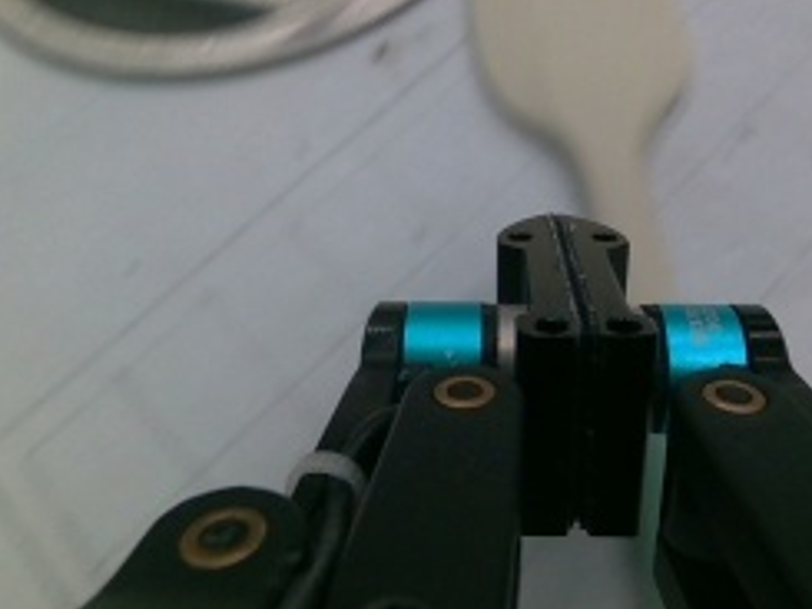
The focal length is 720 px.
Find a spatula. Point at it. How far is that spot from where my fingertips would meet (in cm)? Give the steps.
Where the fingertips would meet: at (548, 292), depth ≈ 11.4 cm
Spatula: at (578, 21), depth ≈ 15.1 cm
Forward = object depth − fingertip depth = 15.1 − 11.4 = 3.7 cm
Right of the fingertips ≈ 0.9 cm
Down from the fingertips ≈ -5.5 cm
Straight-line distance = √(forward² + right² + down²) = √(3.7² + 0.9² + (-5.5)²) = 6.7 cm
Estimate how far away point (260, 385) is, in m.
0.122
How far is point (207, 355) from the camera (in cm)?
12.6
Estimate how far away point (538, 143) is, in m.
0.139
